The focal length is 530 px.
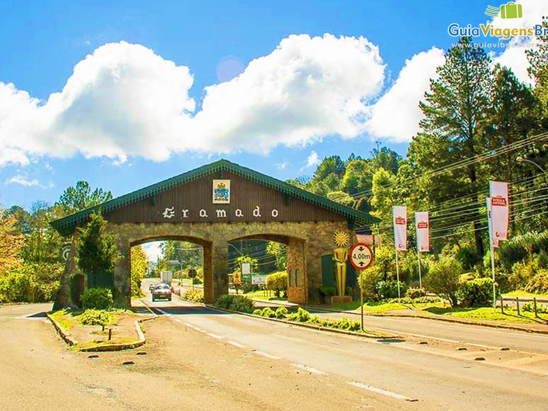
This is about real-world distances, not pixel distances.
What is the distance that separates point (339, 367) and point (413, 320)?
12.8 m

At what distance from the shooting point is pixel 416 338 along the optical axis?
49.7 ft

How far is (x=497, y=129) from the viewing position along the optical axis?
48907mm

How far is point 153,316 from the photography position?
24.9 m

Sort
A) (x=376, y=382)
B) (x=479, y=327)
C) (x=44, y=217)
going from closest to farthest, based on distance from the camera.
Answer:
1. (x=376, y=382)
2. (x=479, y=327)
3. (x=44, y=217)

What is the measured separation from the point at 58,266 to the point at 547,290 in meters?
50.7

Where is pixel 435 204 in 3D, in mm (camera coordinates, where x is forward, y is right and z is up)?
(53628, 16247, 87)

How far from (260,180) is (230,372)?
26.0m

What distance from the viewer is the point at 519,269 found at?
126ft

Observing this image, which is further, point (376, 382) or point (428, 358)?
point (428, 358)

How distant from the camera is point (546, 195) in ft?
155

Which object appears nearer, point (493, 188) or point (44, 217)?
point (493, 188)

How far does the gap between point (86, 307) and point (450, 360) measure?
61.6 ft

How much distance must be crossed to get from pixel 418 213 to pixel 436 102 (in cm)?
2378

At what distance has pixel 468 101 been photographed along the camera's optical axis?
5048 centimetres

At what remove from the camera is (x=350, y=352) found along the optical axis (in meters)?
12.5

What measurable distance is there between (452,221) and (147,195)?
3218 cm

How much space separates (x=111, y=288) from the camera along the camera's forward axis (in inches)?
1188

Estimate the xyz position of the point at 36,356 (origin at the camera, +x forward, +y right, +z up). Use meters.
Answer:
(11.79, -5.36, -3.42)

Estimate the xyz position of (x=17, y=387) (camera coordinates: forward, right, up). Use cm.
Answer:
(821, -405, -287)

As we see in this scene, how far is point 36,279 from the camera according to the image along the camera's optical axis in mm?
51178

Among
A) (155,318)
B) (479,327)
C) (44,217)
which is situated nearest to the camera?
(479,327)

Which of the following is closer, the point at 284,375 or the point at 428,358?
the point at 284,375
